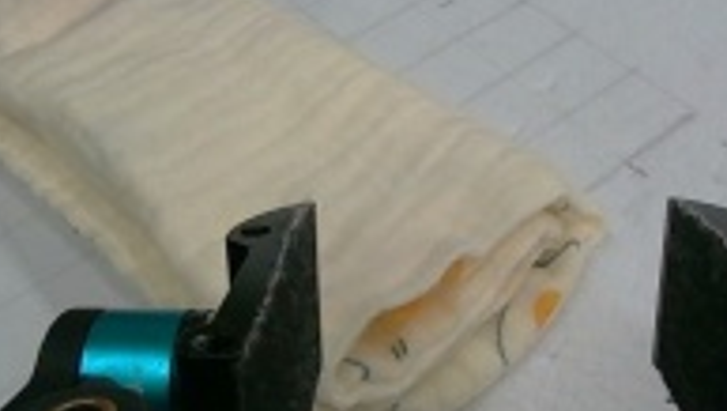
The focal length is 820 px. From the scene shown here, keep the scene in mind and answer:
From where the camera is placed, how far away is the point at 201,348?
7.3 centimetres

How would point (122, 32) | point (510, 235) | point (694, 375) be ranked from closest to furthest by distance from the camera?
point (694, 375) < point (510, 235) < point (122, 32)

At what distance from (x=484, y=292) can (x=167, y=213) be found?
6.5 centimetres

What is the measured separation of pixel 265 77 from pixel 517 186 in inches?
2.61

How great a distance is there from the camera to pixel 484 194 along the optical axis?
0.166m

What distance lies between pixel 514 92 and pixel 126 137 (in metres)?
0.093

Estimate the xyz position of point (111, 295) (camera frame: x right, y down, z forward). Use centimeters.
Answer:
(-5.4, 2.0, 17.7)

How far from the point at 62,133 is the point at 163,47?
3.3 cm

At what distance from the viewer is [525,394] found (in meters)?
0.153

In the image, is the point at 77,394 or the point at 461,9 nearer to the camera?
the point at 77,394

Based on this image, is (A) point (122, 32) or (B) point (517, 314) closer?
(B) point (517, 314)

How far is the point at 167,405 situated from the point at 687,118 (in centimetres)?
15.7

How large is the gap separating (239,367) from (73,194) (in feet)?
0.432

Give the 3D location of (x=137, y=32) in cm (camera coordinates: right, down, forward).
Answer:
(-5.6, -4.3, 20.8)

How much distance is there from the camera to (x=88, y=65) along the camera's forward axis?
20.0 cm

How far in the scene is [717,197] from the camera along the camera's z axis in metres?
0.178

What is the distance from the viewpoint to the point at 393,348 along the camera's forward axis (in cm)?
14.6

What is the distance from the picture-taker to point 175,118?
18.6cm

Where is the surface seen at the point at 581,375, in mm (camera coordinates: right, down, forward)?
(42, 33, 154)

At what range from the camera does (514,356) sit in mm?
158

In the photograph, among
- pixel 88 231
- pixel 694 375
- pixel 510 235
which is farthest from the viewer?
pixel 88 231

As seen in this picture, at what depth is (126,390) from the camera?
7.0cm

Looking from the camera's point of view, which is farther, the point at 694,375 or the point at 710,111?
the point at 710,111
